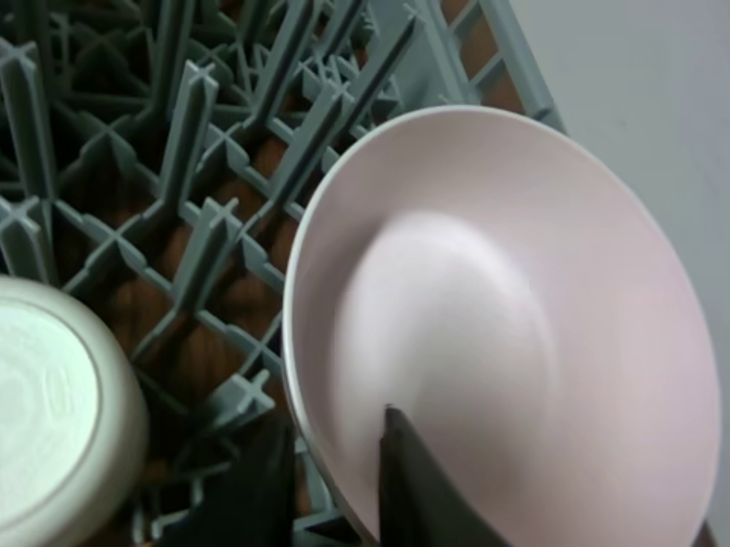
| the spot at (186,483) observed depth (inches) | 7.2 |
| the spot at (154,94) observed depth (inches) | 9.1 |
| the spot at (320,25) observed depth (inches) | 12.9 |
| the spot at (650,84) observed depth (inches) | 13.1 |
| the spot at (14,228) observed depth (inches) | 4.7 |
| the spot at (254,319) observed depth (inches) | 9.2 |
